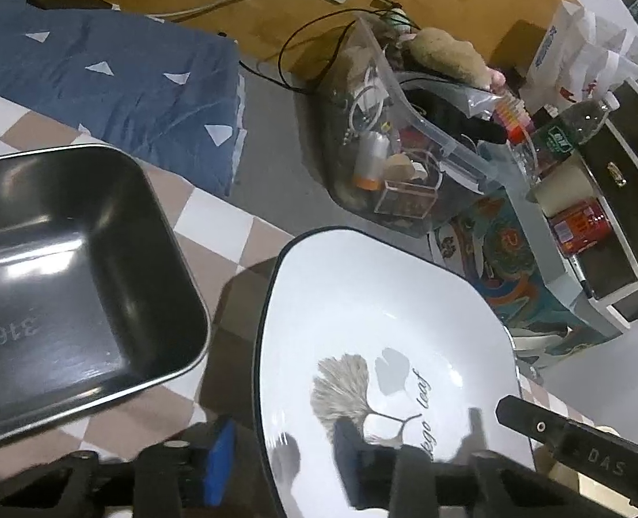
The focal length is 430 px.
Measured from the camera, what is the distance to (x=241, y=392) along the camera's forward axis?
186mm

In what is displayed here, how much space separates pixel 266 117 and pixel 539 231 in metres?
0.471

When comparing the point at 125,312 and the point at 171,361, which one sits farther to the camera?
the point at 125,312

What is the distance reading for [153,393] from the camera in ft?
0.532

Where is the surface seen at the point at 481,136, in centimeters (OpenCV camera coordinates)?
(27.1, -21.1, 66.8)

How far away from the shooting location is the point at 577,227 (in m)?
0.555

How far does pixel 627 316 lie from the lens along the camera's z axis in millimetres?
626

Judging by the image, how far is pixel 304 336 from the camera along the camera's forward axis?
0.657 feet

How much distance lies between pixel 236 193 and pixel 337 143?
208 mm

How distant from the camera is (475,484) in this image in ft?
0.260

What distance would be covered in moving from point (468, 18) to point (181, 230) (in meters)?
0.824

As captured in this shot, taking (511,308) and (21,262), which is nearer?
(21,262)

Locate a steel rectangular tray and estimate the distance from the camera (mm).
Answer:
[0, 281], 148 mm

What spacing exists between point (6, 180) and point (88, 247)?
5.2 centimetres

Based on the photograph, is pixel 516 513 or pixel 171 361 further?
pixel 171 361

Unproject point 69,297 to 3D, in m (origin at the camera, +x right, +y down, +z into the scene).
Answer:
(-0.107, 0.014, 0.163)

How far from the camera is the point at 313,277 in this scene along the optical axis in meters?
0.205

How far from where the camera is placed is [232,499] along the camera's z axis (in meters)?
0.155

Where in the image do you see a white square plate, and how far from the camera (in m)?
(380, 321), 0.243 m
